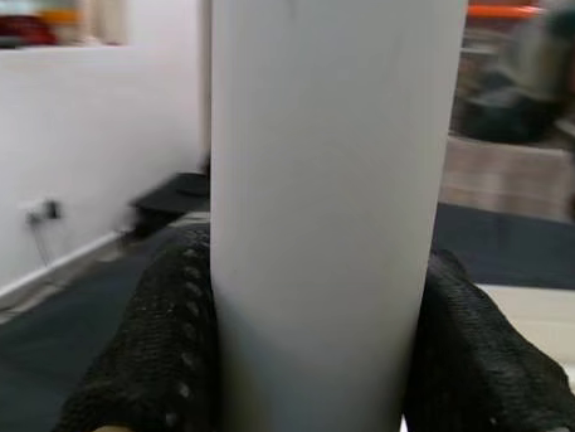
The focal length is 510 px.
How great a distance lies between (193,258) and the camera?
7.8 centimetres

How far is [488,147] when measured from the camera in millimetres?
1064

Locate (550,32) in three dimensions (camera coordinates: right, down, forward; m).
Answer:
(0.488, -0.340, 0.992)

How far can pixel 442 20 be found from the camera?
6.3cm

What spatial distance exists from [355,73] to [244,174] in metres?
0.02

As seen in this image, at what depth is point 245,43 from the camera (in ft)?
0.21

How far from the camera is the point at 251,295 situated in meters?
0.07

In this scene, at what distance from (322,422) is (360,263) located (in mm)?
24

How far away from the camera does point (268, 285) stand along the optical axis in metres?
0.07

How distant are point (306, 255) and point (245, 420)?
0.03 meters

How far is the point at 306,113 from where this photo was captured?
61 mm

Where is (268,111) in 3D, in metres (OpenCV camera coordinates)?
(-0.002, -0.013, 0.063)

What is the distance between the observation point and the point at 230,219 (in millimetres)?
69

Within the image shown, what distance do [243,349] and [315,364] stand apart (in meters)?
0.01

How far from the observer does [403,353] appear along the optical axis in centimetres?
7.3

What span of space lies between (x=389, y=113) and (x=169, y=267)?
0.127 ft

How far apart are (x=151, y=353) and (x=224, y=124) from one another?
0.03 meters

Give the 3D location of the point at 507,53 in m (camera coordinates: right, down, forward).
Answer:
(0.427, -0.314, 1.029)
